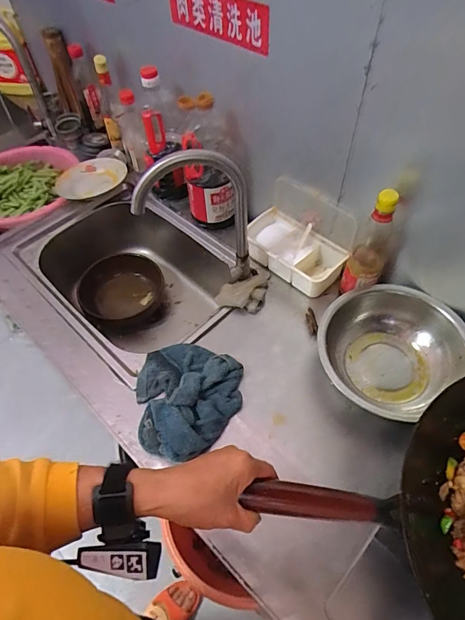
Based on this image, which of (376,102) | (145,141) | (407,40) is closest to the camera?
(407,40)

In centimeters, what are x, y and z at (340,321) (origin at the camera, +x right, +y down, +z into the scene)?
(21.0, 2.1, 77.1)

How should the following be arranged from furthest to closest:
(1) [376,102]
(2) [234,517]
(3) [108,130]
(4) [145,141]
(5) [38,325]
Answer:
1. (3) [108,130]
2. (4) [145,141]
3. (5) [38,325]
4. (1) [376,102]
5. (2) [234,517]

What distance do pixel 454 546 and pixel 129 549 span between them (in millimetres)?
403

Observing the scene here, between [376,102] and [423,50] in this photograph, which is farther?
[376,102]

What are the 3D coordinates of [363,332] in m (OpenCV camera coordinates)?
(0.258, 0.044, 0.783)

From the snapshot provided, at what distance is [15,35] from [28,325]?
0.982 meters

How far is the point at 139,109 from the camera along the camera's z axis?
3.044 feet

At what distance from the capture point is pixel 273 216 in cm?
90.3

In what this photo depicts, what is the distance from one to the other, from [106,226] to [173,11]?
54.3 centimetres

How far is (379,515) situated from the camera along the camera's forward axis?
42.9 centimetres

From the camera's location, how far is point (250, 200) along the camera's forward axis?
952 millimetres

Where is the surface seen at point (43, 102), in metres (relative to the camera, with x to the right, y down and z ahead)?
(-0.623, -0.686, 1.315)

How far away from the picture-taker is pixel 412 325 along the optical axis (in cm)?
75.9

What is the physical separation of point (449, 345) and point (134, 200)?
59.0 cm

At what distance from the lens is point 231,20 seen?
67.0 cm

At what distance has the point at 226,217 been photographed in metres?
0.956

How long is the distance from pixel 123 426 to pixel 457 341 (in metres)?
0.604

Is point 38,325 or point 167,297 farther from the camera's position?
point 167,297

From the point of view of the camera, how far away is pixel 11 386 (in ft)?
5.163

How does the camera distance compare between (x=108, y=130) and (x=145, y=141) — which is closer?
(x=145, y=141)

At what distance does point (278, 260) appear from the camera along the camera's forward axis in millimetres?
857

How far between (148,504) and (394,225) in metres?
0.595
